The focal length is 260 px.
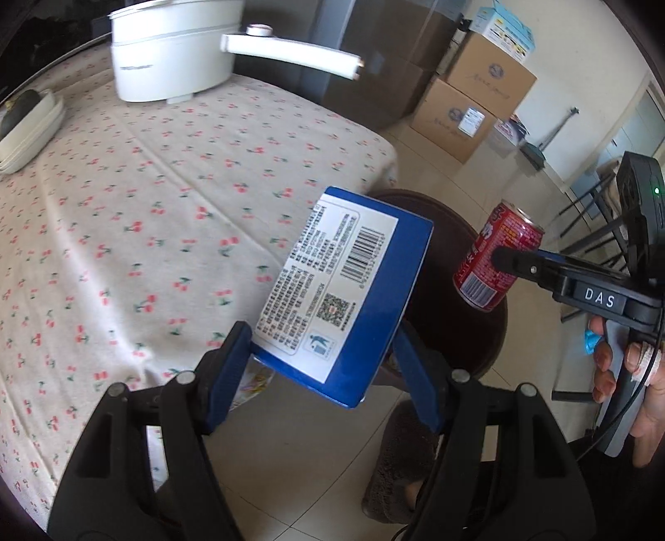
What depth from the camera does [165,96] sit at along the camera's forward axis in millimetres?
266

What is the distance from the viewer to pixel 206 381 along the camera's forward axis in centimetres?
6.7

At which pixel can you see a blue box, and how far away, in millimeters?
(344, 291), 101 millimeters

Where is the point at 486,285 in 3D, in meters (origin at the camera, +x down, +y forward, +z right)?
(0.018, 0.167, 0.126)

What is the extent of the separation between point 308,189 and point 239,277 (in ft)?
0.371

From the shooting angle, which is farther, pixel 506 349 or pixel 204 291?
pixel 506 349

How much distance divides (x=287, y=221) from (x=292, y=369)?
5.60 inches

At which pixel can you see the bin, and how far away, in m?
(448, 258), 0.370 m

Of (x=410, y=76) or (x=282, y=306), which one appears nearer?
(x=282, y=306)

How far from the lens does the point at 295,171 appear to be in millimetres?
250

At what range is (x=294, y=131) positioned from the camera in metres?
0.294

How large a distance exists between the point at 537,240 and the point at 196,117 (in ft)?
1.305

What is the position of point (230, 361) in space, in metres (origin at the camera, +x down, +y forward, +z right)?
(0.035, 0.080, -0.032)

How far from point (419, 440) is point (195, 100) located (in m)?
0.699

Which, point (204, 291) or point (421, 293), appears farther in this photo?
point (421, 293)

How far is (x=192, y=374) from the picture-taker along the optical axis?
70 millimetres

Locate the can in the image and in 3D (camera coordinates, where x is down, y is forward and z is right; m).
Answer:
(479, 260), at (-0.001, 0.169, 0.121)

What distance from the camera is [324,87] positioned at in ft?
1.430

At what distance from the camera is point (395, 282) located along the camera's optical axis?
0.100 metres

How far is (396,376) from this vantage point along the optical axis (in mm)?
201
